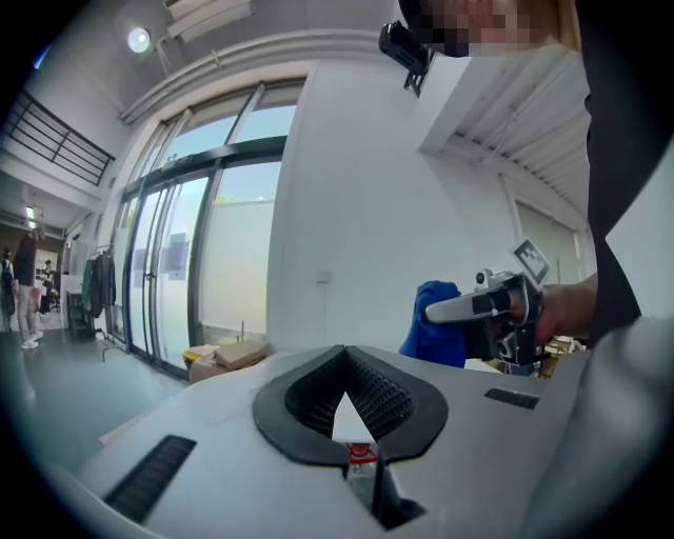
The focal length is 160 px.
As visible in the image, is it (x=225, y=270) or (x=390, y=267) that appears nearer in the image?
(x=390, y=267)

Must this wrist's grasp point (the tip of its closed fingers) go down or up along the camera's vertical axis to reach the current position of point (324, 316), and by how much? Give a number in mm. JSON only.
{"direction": "down", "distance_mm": 262}

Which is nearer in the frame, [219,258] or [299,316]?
[299,316]

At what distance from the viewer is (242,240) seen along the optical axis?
1.386 meters

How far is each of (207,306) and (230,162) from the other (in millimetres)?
1634

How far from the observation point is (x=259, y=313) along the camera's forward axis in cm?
131.4

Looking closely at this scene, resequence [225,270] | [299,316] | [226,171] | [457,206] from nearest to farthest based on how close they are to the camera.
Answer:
[299,316]
[457,206]
[225,270]
[226,171]

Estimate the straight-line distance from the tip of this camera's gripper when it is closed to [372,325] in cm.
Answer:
96.3

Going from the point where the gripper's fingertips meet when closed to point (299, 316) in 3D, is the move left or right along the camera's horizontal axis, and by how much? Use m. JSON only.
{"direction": "left", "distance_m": 0.268}

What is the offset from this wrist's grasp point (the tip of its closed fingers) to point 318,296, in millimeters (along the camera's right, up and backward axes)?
(-143, -133, -904)

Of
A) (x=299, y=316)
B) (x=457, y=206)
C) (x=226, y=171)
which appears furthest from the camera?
(x=226, y=171)

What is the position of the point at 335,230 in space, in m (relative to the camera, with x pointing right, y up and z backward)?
(-0.027, 0.256, -1.060)

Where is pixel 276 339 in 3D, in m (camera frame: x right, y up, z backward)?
(-0.416, -0.476, -0.959)

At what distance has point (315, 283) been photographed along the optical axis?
1.022 metres

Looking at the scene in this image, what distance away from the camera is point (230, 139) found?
1.409 meters

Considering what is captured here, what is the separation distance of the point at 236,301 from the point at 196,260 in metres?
0.615

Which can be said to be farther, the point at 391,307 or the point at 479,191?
the point at 479,191

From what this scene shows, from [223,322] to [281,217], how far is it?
1170 mm

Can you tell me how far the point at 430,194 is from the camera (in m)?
1.101

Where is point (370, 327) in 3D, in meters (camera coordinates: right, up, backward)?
(0.201, -0.394, -0.990)

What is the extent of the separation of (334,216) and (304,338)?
2.789 ft

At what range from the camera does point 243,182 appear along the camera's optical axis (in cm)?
147.1

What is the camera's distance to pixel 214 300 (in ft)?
4.340

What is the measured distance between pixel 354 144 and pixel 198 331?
230.9 centimetres

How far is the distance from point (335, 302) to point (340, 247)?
36.2 centimetres

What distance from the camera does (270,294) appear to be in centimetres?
99.1

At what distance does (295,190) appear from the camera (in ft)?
3.583
